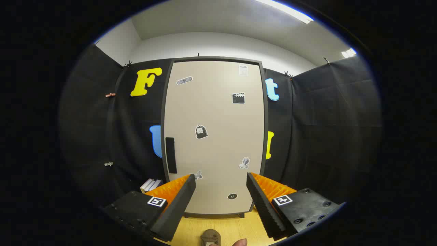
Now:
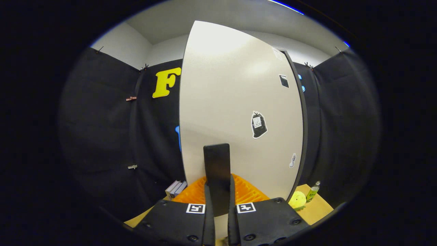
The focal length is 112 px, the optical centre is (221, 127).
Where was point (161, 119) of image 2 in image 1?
[137, 118]
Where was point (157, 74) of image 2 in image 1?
[138, 72]
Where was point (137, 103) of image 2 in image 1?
[115, 99]
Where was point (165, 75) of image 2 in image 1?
[145, 74]
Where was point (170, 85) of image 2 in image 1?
[149, 85]
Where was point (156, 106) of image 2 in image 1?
[133, 104]
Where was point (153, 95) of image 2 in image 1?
[132, 94]
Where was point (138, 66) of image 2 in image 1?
[122, 62]
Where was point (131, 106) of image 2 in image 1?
[109, 103]
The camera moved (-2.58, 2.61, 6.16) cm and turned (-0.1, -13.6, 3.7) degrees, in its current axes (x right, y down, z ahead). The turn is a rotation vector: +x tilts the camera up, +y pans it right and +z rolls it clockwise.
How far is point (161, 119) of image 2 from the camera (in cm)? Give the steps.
Match in image 1: (137, 118)
Lens distortion: too large to triangulate
Depth ≈ 77.3 cm
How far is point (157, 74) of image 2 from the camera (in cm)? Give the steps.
Match in image 1: (138, 72)
Lens distortion: too large to triangulate
Depth ≈ 78.3 cm
